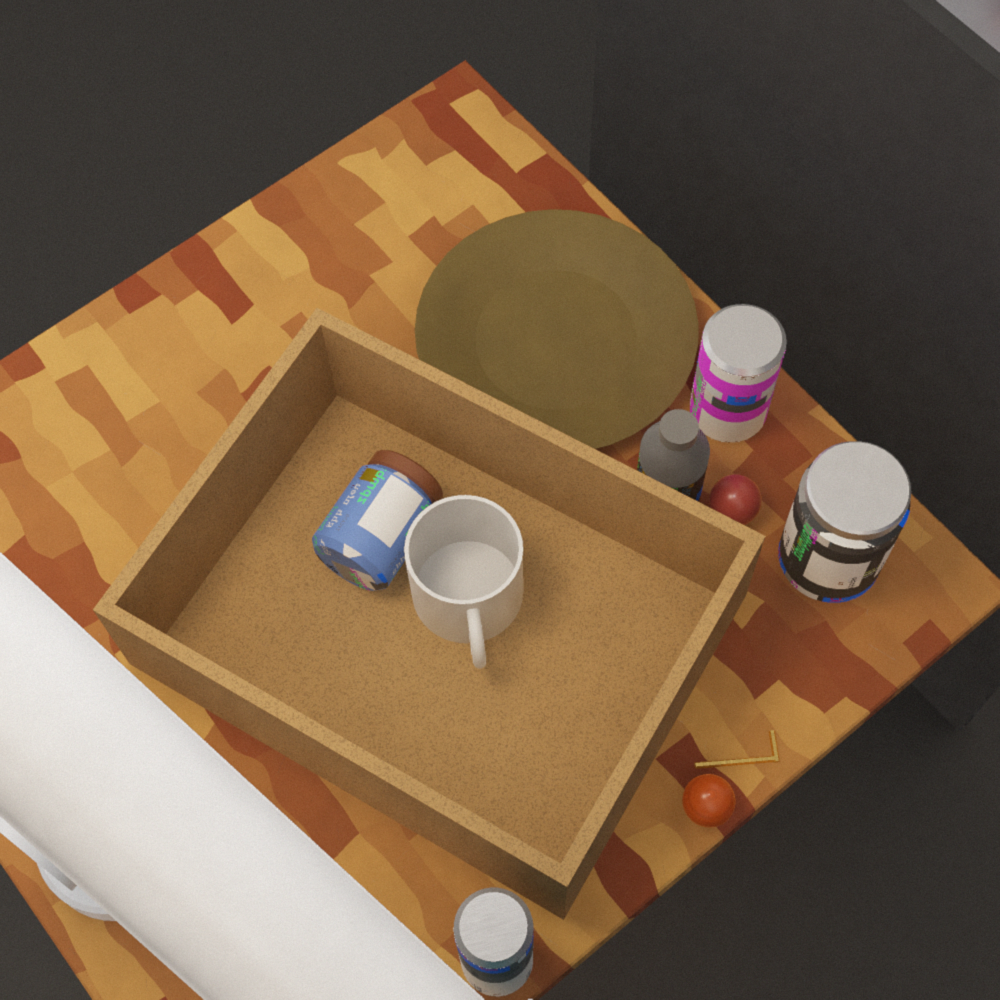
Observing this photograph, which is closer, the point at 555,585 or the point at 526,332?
the point at 555,585

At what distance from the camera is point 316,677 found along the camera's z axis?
50.12 inches

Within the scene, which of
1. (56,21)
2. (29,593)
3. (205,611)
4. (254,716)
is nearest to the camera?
(29,593)

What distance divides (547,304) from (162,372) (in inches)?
13.51

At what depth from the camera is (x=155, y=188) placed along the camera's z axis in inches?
93.74

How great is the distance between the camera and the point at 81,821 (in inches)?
22.23

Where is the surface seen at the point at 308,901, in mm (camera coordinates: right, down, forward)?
(-70, 146, 583)

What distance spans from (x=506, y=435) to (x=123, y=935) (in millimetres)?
477

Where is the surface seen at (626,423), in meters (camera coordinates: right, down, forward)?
(0.107, -0.064, 1.348)

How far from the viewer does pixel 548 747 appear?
1.245 m

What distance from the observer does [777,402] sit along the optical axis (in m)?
1.375

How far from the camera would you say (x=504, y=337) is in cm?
140.3

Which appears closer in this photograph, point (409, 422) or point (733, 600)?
point (733, 600)

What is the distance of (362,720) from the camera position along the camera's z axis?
1.257 m

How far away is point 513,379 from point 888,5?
1.410 ft

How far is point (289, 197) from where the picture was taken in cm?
147.5

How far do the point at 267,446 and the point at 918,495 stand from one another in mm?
767
